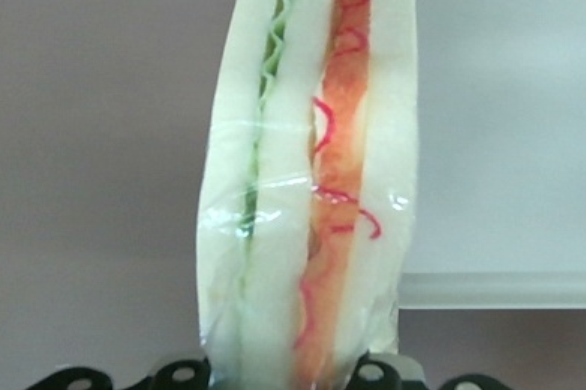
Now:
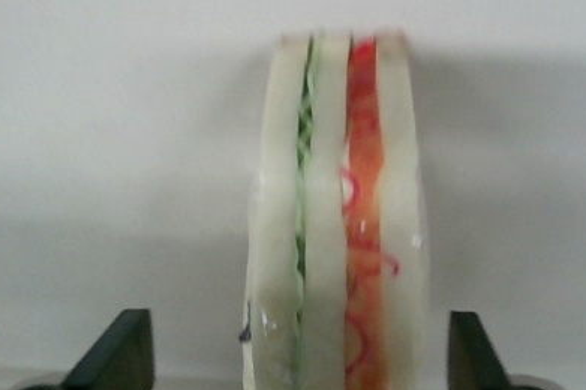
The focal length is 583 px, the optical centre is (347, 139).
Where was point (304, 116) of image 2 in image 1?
moved
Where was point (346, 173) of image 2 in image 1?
moved
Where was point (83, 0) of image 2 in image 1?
out of view
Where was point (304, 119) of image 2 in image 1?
moved
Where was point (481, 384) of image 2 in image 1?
on the gripper
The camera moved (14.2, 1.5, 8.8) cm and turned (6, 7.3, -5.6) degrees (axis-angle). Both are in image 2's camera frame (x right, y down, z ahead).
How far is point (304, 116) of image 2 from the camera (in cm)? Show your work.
In image 1: it moved, so can't triangulate
Depth by eye ~ 17.7 cm
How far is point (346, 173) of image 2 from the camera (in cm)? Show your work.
In image 1: it moved, so can't triangulate
Depth by eye ~ 15.8 cm
